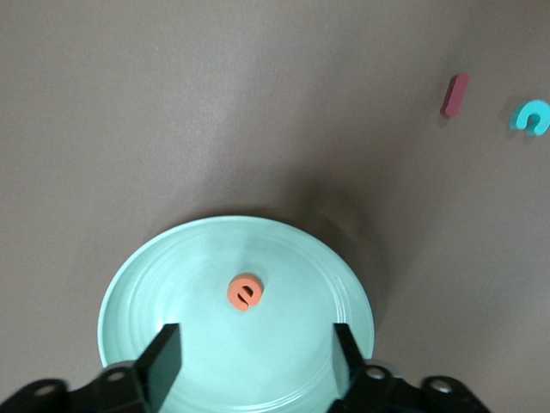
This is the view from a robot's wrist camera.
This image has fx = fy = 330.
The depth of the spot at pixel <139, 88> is 219 mm.
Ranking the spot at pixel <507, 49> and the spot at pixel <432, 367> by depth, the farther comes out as the spot at pixel <432, 367>.
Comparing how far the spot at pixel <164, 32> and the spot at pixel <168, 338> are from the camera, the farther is the spot at pixel <164, 32>.
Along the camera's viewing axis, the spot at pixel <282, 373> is 265 mm out.
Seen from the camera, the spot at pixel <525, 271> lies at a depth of 259 mm.
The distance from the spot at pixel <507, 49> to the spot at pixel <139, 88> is 246 mm.
